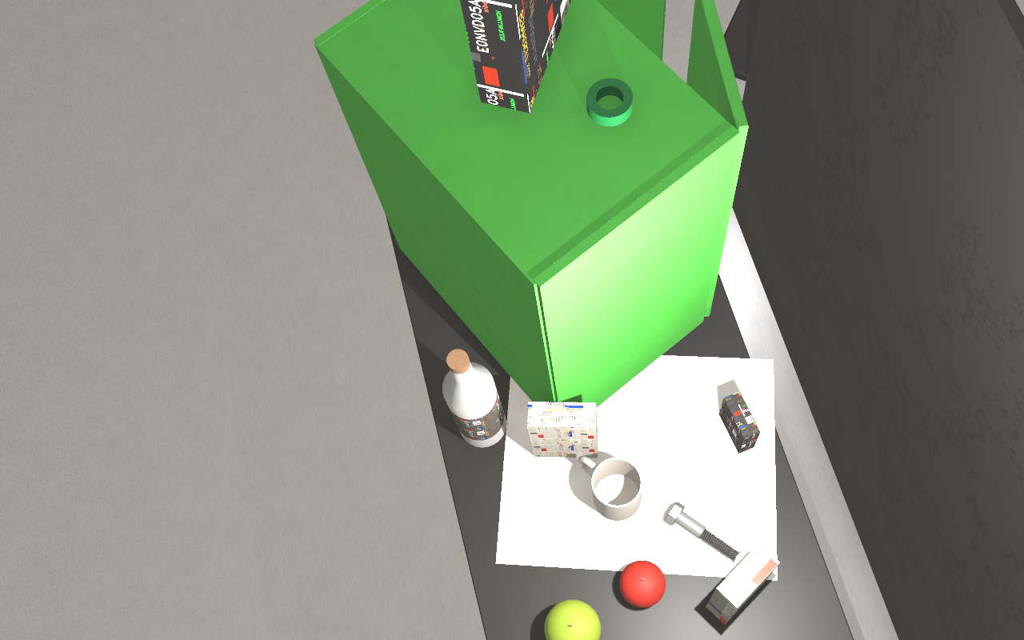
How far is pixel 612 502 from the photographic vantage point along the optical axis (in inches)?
65.41

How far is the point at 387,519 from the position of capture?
2.639 meters

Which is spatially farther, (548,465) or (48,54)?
(48,54)

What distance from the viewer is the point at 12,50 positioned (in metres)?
3.297

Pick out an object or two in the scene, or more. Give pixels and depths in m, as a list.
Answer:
- box (742, 583): 1.426 m

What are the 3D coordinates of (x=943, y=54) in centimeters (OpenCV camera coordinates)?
(59.0, -36.4, 147.8)

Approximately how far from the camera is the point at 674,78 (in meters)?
1.274

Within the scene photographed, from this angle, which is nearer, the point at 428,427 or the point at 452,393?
the point at 452,393

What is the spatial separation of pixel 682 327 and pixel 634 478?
0.820ft

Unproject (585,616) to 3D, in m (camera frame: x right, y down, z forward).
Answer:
(0.104, 0.421, 1.537)

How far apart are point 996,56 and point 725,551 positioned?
2.535ft

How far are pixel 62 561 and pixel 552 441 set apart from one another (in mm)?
1631

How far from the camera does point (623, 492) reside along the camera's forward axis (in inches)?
65.59

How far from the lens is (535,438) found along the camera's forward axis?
63.18 inches

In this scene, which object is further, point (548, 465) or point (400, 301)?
point (400, 301)

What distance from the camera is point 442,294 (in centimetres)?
180.1

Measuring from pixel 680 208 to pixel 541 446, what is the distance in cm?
50.6

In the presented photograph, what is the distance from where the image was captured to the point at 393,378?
9.112ft
